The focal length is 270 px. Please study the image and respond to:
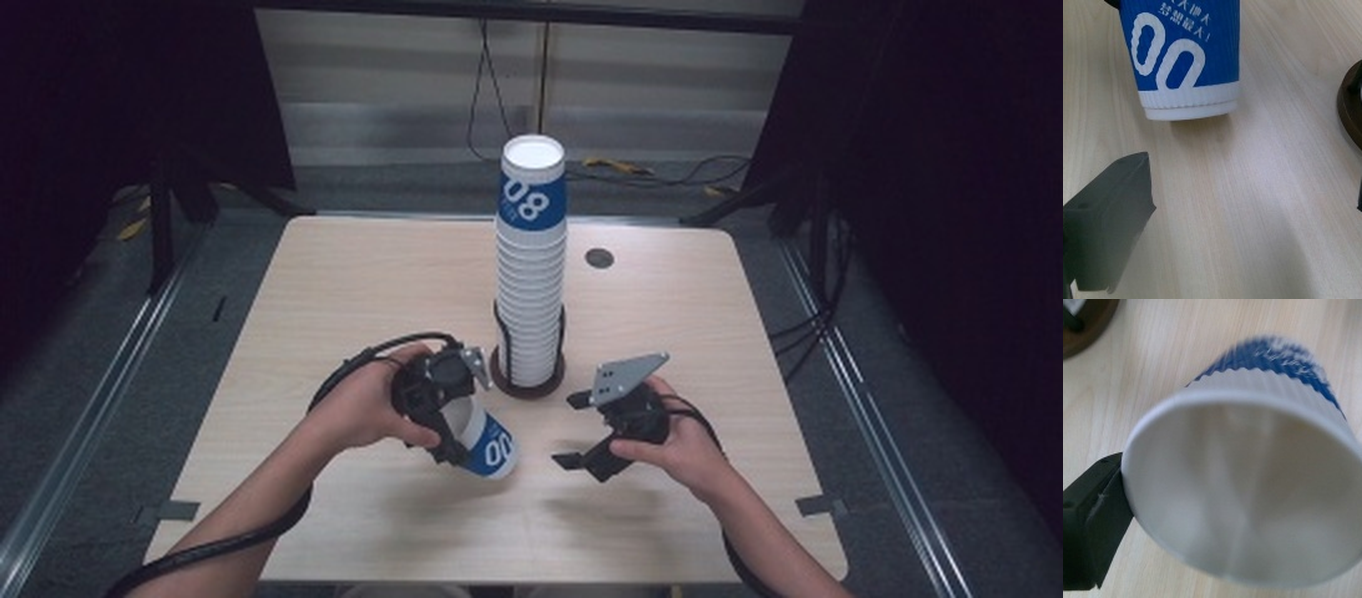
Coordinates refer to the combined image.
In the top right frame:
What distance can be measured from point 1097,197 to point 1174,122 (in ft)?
0.410

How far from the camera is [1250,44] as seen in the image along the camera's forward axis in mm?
230

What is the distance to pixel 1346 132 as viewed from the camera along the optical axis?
0.177 metres

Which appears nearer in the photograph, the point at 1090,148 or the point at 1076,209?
the point at 1076,209

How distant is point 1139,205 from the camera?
0.091 metres

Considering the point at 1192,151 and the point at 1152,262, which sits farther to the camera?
the point at 1192,151

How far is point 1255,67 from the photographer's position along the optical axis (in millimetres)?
215

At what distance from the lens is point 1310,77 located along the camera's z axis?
20.4 centimetres

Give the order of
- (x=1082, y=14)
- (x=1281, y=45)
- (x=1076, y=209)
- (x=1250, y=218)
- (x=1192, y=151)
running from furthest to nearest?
(x=1082, y=14) > (x=1281, y=45) > (x=1192, y=151) > (x=1250, y=218) > (x=1076, y=209)

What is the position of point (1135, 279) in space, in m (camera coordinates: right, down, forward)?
(-0.039, 0.068, 0.143)

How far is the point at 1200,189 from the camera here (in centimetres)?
16.5

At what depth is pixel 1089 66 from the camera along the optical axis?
0.229 m

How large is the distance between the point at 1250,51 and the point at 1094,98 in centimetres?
12.9

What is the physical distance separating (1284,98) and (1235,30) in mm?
73

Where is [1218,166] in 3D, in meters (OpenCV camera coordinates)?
(0.004, 0.011, 0.173)

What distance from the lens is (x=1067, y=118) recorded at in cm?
20.1

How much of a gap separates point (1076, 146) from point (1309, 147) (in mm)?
155
